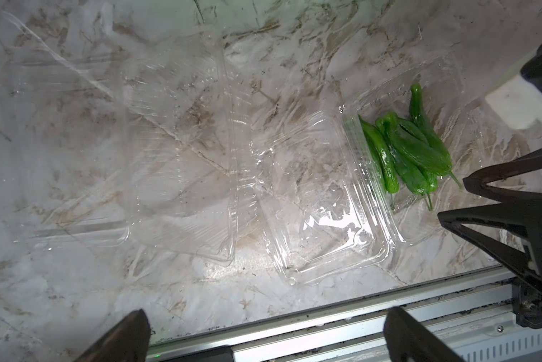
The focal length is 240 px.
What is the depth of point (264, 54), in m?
0.285
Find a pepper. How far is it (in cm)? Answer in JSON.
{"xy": [373, 137], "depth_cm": 29.3}
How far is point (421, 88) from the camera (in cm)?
31.4
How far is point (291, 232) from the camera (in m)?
0.306
